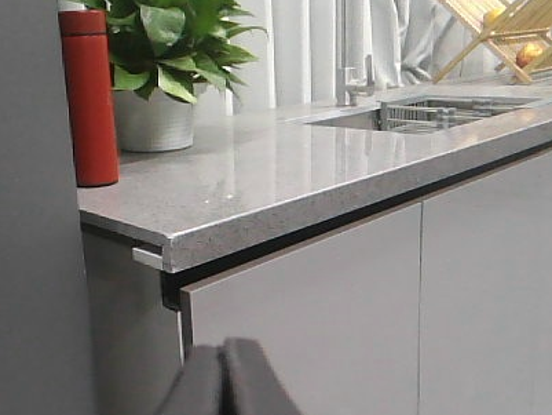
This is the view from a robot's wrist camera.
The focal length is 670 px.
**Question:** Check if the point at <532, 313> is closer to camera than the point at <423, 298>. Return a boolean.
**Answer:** false

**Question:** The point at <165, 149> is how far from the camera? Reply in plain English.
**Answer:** The camera's distance to the point at <165, 149> comes out to 121 cm.

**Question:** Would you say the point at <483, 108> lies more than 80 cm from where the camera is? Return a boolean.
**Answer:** true

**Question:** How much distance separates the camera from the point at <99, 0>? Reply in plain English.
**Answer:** In camera coordinates, the point at <99, 0> has a depth of 113 cm.

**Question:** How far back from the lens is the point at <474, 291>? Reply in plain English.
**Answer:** From the lens, the point at <474, 291> is about 128 cm away.

